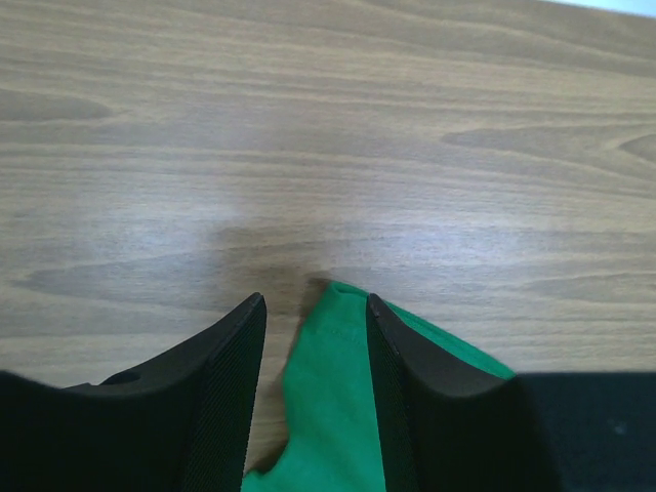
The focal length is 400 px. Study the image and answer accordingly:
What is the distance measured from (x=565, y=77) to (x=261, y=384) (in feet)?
0.69

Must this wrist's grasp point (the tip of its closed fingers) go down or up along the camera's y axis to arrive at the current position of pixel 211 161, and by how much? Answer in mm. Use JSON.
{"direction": "up", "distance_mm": 58}

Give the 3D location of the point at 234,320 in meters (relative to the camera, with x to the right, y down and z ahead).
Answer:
(-0.027, 0.019, 0.113)

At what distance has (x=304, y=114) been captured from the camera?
0.18m

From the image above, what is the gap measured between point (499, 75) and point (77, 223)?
203 mm

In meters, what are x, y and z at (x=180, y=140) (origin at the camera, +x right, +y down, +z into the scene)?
(-0.064, -0.047, 0.171)

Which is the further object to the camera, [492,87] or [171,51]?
[492,87]

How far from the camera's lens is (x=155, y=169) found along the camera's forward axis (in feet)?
0.56

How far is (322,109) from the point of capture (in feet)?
0.59

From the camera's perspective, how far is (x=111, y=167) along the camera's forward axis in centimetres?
16.8

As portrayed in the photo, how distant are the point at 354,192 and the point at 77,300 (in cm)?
13.0

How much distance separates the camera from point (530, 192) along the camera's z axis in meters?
0.20

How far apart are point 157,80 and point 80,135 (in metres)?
0.04

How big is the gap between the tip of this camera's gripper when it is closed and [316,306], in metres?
0.04

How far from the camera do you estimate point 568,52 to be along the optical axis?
0.644 feet

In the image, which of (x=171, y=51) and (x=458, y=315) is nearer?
(x=171, y=51)

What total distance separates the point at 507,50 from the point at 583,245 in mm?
106

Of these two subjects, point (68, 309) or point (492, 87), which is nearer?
point (68, 309)

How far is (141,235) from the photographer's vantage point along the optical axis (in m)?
0.17

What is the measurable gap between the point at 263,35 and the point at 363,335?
5.57 inches

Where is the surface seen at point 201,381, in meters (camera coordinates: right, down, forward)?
(-0.023, 0.024, 0.072)

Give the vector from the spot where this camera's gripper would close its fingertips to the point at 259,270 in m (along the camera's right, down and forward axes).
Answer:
(-0.026, -0.010, 0.033)

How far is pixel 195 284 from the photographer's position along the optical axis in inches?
7.01

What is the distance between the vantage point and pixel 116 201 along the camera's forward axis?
0.557 ft

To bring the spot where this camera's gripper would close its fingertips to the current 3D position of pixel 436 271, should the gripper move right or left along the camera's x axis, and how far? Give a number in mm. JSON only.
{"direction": "right", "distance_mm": 58}
